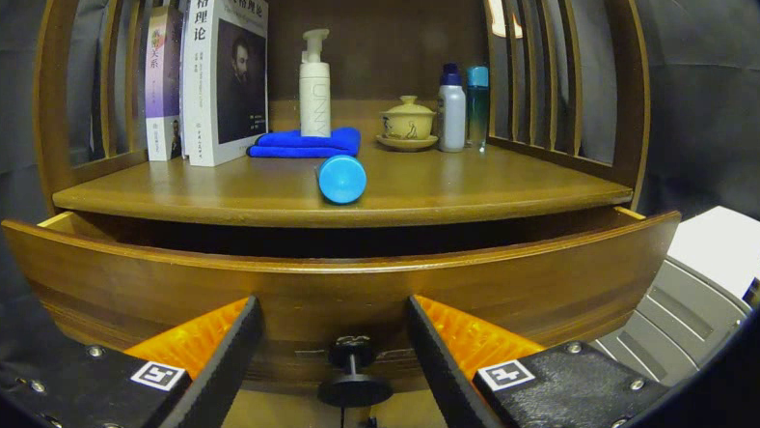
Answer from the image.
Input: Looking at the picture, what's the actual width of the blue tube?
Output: ~3.4 cm
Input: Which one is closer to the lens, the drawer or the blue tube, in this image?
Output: the drawer
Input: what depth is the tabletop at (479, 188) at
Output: ~25.0 cm
